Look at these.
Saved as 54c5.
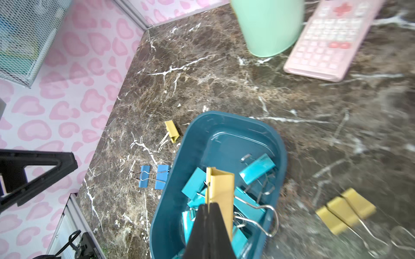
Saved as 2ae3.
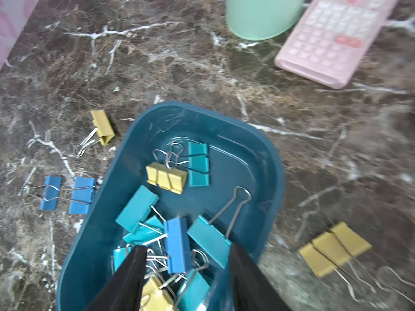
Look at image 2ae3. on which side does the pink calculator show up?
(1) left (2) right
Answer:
(2) right
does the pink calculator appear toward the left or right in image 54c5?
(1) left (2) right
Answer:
(2) right
